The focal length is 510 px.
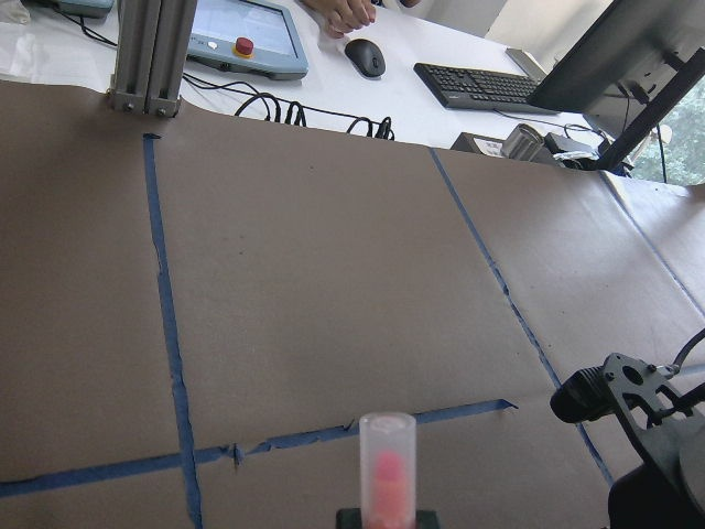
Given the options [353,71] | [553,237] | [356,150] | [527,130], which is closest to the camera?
[356,150]

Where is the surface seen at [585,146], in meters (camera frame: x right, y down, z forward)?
(0.559, -0.292, 1.233)

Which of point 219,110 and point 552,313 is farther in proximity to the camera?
point 219,110

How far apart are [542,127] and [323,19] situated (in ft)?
1.89

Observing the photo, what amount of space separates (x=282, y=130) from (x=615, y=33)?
0.62 metres

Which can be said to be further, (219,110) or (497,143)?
(497,143)

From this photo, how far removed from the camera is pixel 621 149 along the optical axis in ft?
3.49

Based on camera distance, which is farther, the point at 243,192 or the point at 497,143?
the point at 497,143

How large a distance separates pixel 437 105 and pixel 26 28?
2.436 feet

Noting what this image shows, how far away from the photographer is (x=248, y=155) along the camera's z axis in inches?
22.97

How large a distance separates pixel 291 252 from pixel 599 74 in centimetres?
75.1

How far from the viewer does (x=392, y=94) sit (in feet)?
3.40

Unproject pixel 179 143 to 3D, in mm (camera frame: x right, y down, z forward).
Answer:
(-186, -132, 548)

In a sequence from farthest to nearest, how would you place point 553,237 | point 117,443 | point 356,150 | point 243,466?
point 553,237, point 356,150, point 243,466, point 117,443

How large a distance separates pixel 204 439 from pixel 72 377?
0.10 m

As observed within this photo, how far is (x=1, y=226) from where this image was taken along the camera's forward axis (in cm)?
40.7

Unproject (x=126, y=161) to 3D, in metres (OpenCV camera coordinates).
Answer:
(-0.222, -0.104, 0.502)

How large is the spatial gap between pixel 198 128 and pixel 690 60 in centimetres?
91.7

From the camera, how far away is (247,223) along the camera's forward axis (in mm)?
518

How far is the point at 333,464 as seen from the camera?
39.9 cm

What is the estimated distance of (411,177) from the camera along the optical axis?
0.69 meters

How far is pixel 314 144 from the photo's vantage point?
0.65 metres

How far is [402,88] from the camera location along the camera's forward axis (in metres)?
1.07
